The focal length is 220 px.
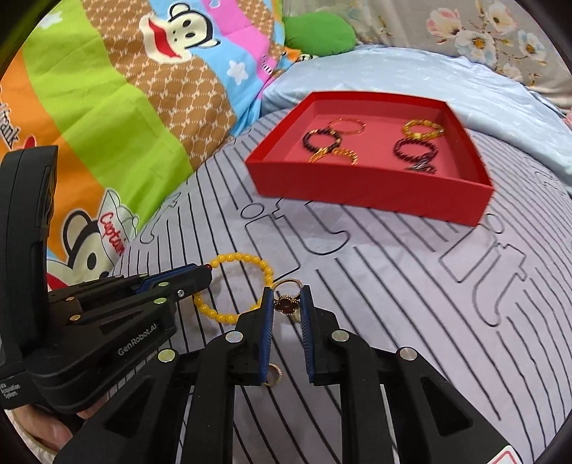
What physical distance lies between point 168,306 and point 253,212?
0.155 meters

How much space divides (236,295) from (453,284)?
0.180 meters

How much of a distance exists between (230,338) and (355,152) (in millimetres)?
264

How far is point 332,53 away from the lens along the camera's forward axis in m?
0.679

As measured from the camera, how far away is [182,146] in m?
0.309

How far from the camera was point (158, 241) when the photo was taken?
9.84 inches

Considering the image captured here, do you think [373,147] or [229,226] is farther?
[373,147]

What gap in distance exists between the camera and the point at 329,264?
0.583 feet

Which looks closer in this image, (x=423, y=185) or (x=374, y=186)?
(x=423, y=185)

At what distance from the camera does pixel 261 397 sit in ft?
0.413

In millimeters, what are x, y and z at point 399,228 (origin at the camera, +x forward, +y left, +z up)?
(179, -100, 10)

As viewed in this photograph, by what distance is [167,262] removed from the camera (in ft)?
0.735

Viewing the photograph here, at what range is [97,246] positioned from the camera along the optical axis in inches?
9.88

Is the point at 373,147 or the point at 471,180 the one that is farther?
the point at 373,147

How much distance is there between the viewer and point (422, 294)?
0.141 metres

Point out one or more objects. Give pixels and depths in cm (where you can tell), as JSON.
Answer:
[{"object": "pale blue pillow", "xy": [411, 75], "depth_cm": 37.7}, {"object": "green cushion", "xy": [318, 36]}, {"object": "cartoon-monkey quilt", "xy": [118, 107], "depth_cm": 22.3}]

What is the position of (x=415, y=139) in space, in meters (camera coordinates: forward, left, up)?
(0.250, -0.182, 0.143)

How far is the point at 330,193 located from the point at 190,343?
0.613ft
